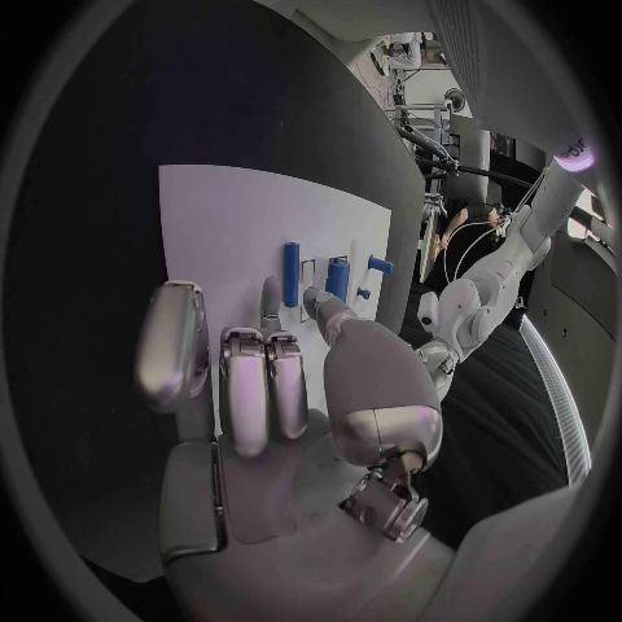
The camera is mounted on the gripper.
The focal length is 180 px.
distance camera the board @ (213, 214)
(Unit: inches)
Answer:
4 in
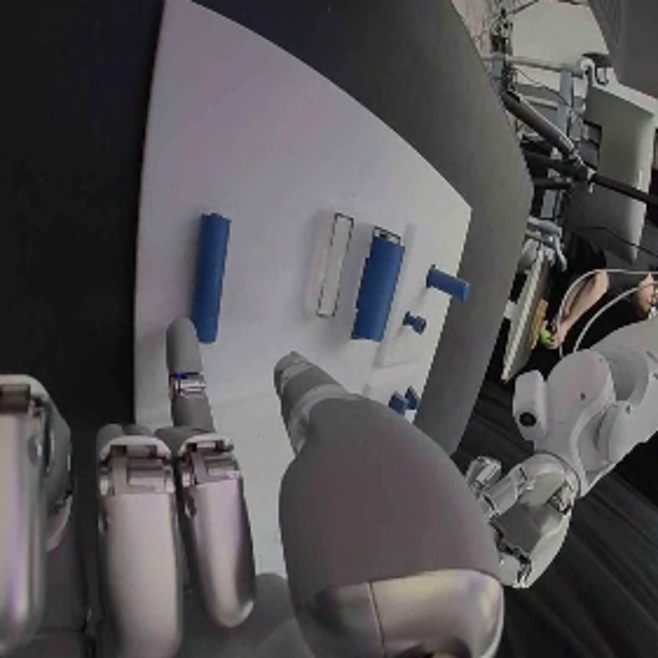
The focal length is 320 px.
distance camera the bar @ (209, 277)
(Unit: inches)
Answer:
6 in
